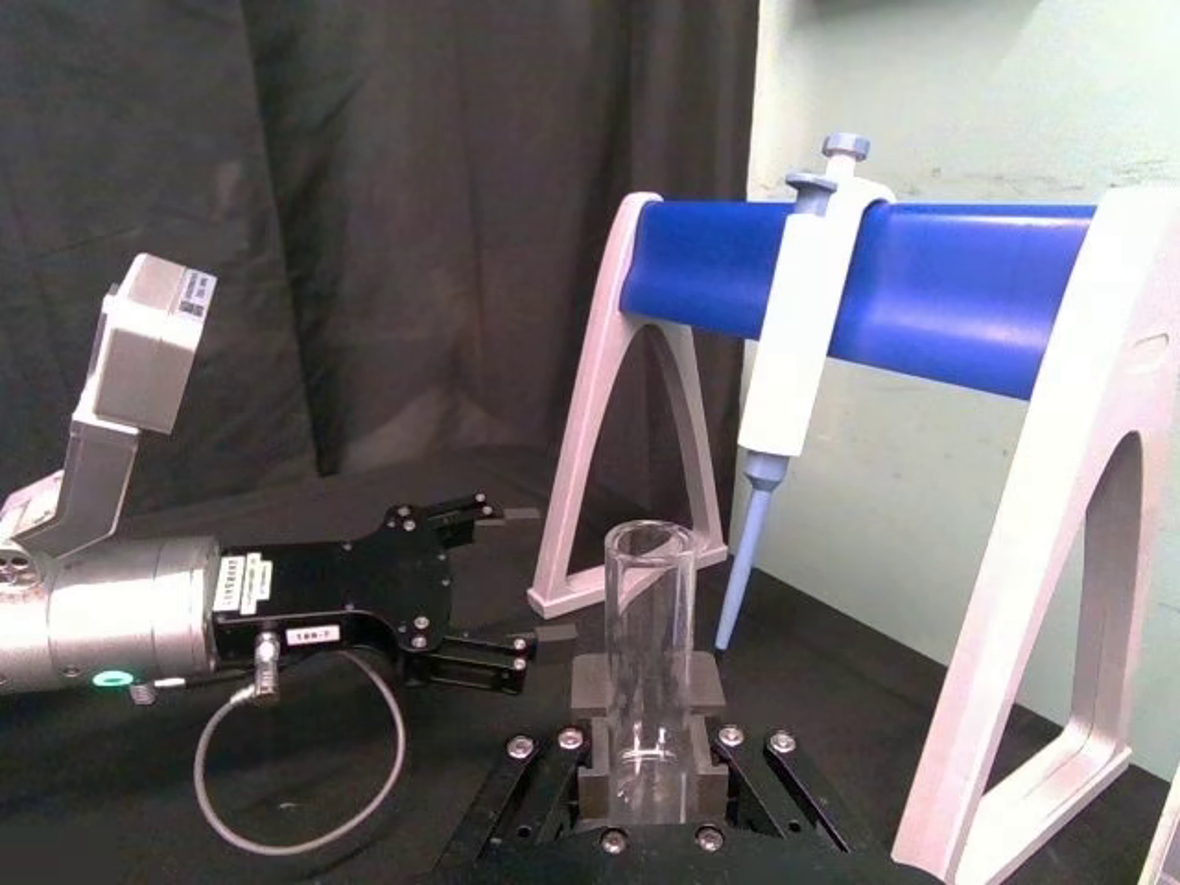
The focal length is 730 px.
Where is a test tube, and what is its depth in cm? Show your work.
Position in the image: (637, 681)
Edges: (609, 672), (688, 671)
Apparent size = √((688 - 609)² + (672 - 671)²) = 79 px
Physical size ≈ 1.5 cm
Depth = focal length × physical size / apparent size = 730 × 1.5 / 79 = 13.9 cm
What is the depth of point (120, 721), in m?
0.392
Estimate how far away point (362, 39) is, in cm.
63.3
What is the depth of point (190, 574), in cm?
28.6
